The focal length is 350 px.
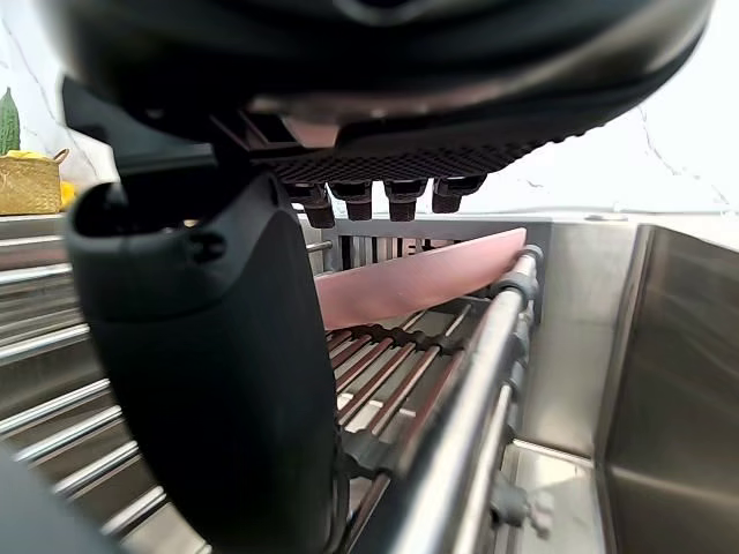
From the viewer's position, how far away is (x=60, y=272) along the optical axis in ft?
0.741

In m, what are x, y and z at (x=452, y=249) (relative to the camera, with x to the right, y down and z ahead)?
(0.057, -0.025, 0.265)

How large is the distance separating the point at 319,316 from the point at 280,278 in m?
0.017

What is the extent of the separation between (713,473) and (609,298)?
136 millimetres

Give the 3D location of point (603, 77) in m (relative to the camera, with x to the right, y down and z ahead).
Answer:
(0.031, -0.028, 0.047)

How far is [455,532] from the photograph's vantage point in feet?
0.231

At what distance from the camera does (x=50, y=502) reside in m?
0.045

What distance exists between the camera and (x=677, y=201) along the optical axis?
1.206 ft

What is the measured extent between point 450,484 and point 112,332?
7.1 cm

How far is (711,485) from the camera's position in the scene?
6.14 inches

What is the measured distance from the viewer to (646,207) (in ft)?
1.247

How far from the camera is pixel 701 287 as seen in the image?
0.537 ft

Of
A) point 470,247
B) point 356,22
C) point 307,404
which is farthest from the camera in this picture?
point 470,247

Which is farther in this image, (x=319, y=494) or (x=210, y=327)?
(x=319, y=494)

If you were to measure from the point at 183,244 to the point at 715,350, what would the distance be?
199 millimetres

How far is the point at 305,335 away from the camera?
0.066 metres

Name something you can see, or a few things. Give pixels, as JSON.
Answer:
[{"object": "thin pink band", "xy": [415, 277]}]

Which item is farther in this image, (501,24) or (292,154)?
(292,154)
